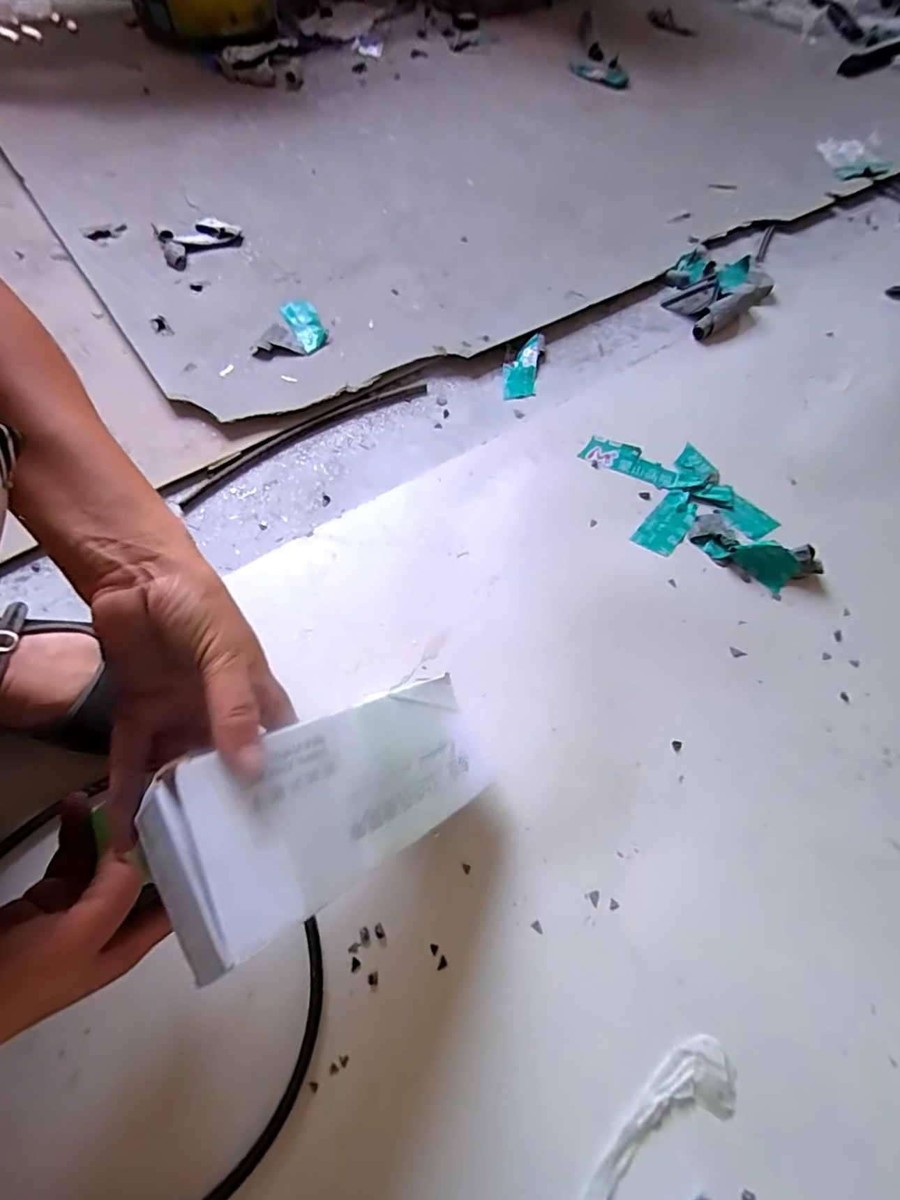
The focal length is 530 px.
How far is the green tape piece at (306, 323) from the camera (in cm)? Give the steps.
Edge pixels: (290, 301), (319, 349)
Actual size ≈ 7.0 cm
Size in pixels = √((319 − 290)² + (349 − 301)²) = 56 px
Depth = focal length × actual size / size in pixels = 530 × 7.0 / 56 = 66.2 cm
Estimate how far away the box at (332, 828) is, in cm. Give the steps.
Edge pixels: (157, 892), (480, 751)
Actual size ≈ 21.3 cm
Size in pixels = √((480 − 157)² + (892 − 751)²) = 352 px
Depth = focal length × actual size / size in pixels = 530 × 21.3 / 352 = 32.1 cm
